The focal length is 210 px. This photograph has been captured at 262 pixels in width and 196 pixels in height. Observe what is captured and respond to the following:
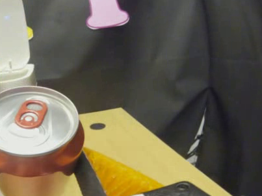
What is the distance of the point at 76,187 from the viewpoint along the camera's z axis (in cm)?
41.5

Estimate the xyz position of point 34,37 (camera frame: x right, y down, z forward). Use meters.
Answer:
(-0.346, -0.253, 0.667)

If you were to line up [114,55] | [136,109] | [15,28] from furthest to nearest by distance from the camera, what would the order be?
[136,109]
[114,55]
[15,28]

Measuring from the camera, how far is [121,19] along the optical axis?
0.721 m

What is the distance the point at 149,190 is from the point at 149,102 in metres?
0.779

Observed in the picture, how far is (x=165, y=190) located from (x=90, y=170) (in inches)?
1.97

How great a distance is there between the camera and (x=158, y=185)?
0.356ft

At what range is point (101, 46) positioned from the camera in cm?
74.4

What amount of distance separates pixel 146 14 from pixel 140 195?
795mm

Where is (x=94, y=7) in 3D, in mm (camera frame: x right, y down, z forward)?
(-114, -373, 687)

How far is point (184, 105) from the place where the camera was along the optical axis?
0.910m

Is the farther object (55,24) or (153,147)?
(55,24)

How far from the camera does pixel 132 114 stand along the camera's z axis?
88.2 centimetres

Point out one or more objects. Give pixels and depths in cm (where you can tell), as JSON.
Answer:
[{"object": "bin", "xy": [7, 78]}, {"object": "desktop", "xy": [137, 150], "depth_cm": 56.8}, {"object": "pop can", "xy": [28, 143], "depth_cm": 9.4}]

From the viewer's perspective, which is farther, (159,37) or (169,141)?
(169,141)

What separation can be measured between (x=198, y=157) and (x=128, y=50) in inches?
31.23

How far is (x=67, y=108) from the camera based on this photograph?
0.115 m

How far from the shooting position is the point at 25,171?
9.4 centimetres
